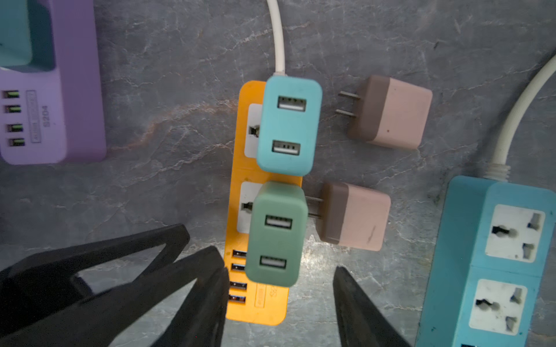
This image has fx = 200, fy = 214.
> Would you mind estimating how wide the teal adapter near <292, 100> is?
Around 2.5 centimetres.
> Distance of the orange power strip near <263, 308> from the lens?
Around 14.0 centimetres.
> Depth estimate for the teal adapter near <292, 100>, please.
Around 8.6 centimetres.
